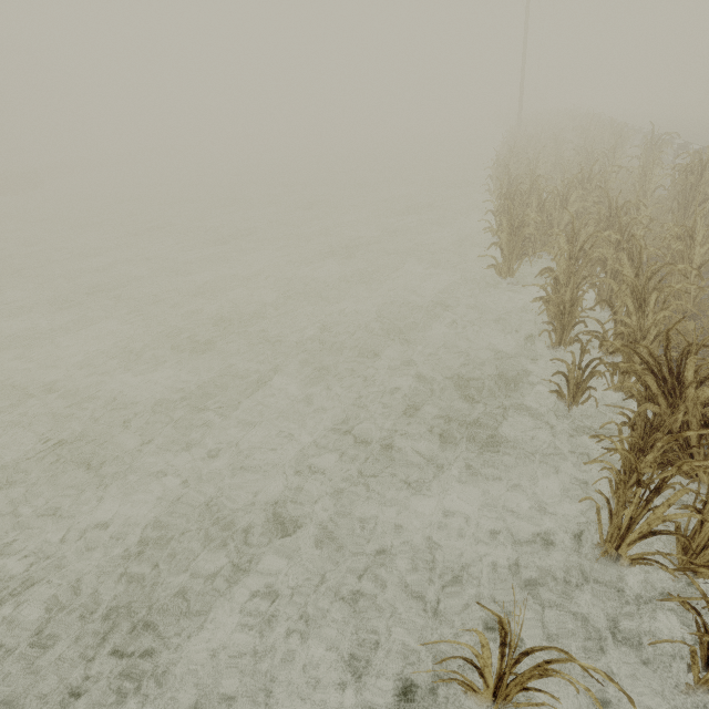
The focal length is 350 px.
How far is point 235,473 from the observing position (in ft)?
14.9

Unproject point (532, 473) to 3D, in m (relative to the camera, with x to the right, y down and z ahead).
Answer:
(2.03, 1.36, 4.05)

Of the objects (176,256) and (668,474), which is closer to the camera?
(668,474)

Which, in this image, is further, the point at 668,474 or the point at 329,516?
the point at 329,516

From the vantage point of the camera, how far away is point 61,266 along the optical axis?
1367 centimetres

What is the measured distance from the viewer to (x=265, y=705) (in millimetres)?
2684

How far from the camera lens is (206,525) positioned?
13.1 feet

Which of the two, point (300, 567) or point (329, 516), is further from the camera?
point (329, 516)

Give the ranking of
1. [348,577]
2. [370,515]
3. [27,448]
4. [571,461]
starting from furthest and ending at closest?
[27,448]
[571,461]
[370,515]
[348,577]

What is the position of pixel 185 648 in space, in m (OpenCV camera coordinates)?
(-1.45, 2.52, 3.04)

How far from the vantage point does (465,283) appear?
8547mm

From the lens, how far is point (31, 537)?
13.4 feet

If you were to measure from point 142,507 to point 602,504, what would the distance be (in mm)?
5156

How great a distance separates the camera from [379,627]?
3.01 metres

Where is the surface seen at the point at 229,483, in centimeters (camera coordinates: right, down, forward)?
(-156, 161, 443)

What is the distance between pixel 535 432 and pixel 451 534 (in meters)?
1.84

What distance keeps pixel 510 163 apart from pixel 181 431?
47.4 feet

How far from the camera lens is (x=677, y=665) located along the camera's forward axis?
260cm

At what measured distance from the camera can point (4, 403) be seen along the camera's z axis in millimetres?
6398

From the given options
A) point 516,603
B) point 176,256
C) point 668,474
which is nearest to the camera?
point 668,474

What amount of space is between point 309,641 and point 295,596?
389mm
